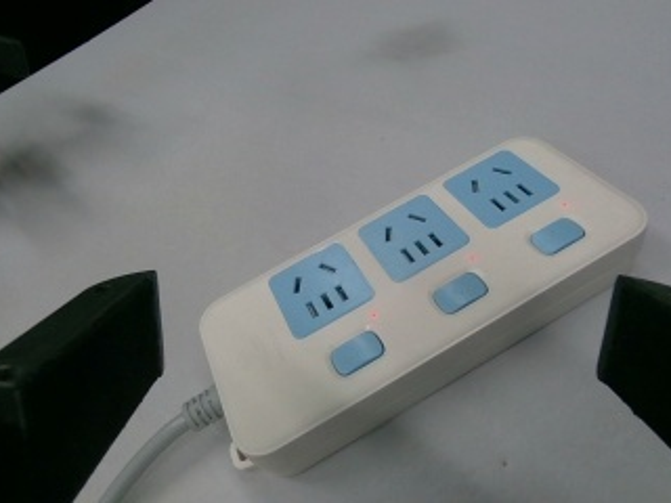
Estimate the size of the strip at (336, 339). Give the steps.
Actual size ≈ 18.0 cm
Edge pixels: (194, 425), (600, 181)
Size in the image = √((600 − 194)² + (425 − 181)²) = 474 px
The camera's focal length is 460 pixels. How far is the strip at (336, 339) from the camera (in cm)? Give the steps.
Distance = focal length × actual size ÷ size in the image = 460 × 18.0 ÷ 474 = 17.5 cm
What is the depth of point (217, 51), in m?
0.42
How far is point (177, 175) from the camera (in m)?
0.31
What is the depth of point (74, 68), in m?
0.50
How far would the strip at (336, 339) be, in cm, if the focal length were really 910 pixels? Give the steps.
Distance = focal length × actual size ÷ size in the image = 910 × 18.0 ÷ 474 = 34.6 cm
